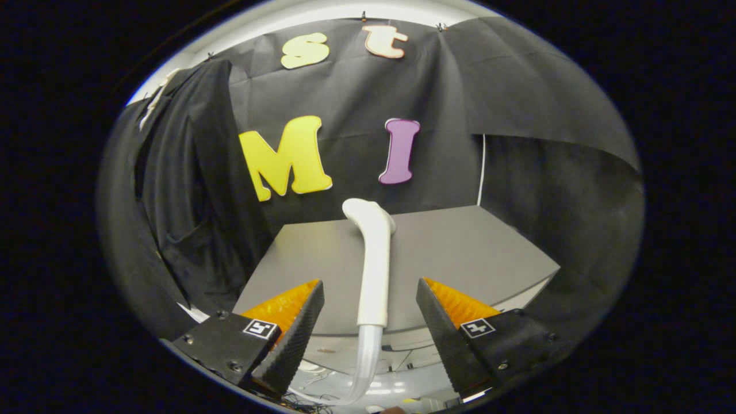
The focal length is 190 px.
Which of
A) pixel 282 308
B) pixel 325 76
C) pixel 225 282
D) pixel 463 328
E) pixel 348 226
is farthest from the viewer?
pixel 325 76

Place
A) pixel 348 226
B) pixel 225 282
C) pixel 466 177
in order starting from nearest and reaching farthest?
pixel 225 282 < pixel 348 226 < pixel 466 177

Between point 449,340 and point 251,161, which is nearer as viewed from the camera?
point 449,340

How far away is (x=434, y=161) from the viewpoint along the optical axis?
72.6cm

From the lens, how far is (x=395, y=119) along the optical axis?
2.032ft

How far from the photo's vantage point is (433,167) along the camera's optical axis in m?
0.74

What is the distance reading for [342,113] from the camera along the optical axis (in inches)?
22.43

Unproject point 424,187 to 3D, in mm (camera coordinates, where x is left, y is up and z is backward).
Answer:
(-223, 136, -783)

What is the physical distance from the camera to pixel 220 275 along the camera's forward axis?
22.6 centimetres

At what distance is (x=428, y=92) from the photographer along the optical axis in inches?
22.88

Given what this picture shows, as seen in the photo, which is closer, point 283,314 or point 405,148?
point 283,314

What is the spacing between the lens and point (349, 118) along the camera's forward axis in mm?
586

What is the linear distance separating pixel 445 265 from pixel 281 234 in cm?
35.4

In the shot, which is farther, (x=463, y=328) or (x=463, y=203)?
(x=463, y=203)

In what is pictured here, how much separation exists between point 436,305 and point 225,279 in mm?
328

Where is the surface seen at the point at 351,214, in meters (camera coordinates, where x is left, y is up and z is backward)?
(0.041, 0.001, -0.362)

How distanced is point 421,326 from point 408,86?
816mm

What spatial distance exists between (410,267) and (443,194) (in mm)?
602

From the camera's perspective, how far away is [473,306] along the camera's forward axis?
91 mm

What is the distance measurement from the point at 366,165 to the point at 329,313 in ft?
1.98

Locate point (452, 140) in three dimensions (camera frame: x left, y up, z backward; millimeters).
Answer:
(-330, 351, -674)

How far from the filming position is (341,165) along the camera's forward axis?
0.67 meters

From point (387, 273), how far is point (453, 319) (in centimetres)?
16.0
